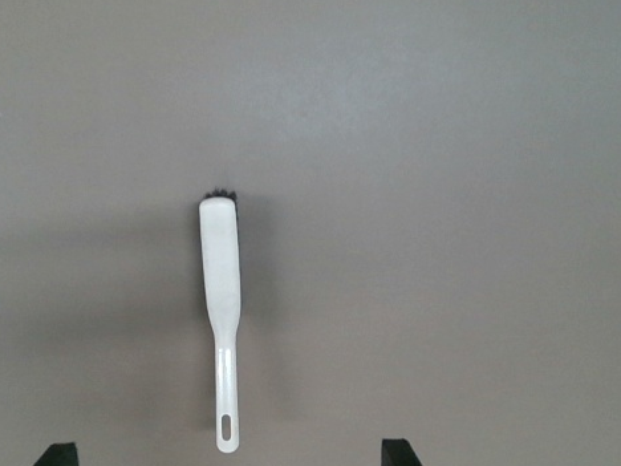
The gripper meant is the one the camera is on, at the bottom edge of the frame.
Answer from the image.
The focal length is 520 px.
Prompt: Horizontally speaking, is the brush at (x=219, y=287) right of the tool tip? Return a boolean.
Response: false

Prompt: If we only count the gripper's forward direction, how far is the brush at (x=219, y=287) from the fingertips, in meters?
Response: 0.409

